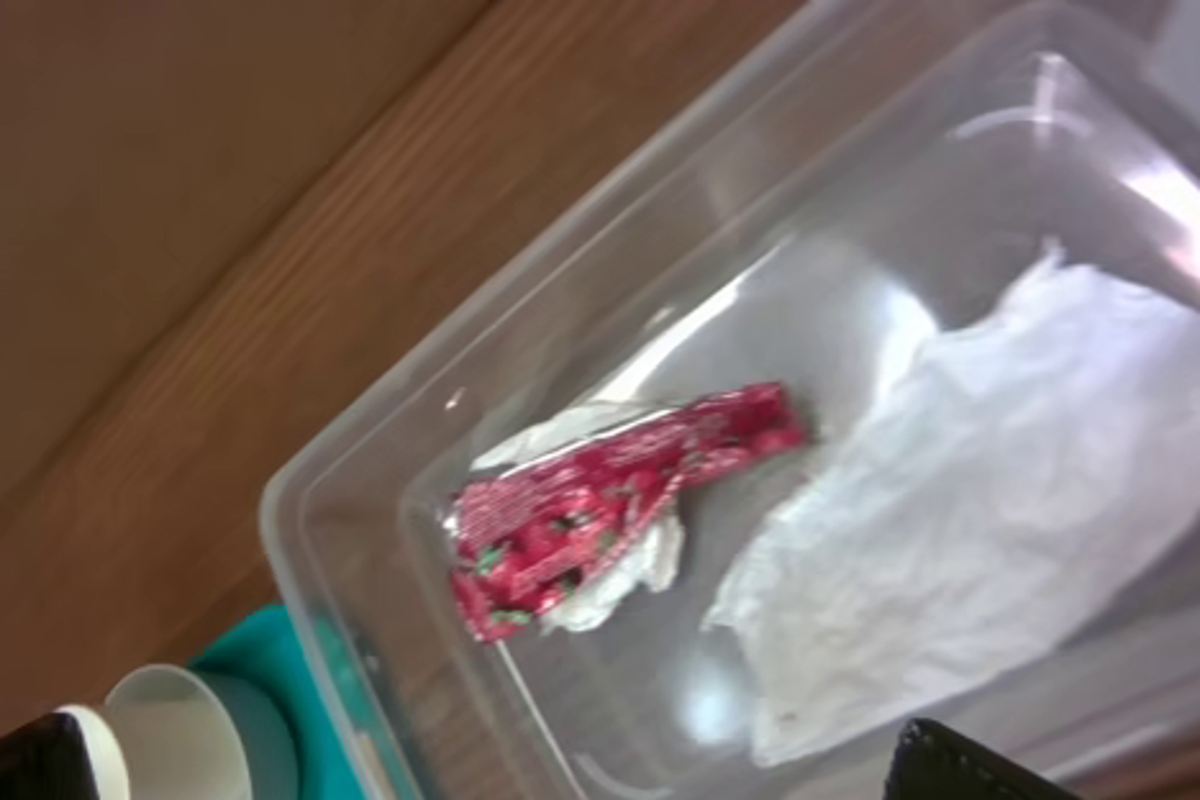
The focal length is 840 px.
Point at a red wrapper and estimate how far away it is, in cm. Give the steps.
Pixel: (552, 521)
Edge pixels: (454, 583), (753, 385)
Apparent size = sqrt((753 - 454)^2 + (583 - 385)^2) = 359 px
Physical size ≈ 12.9 cm
Depth = focal length * physical size / apparent size = 840 * 12.9 / 359 = 30.2 cm
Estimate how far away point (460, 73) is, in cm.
40.1
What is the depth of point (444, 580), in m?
0.388
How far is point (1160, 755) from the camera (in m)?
0.252
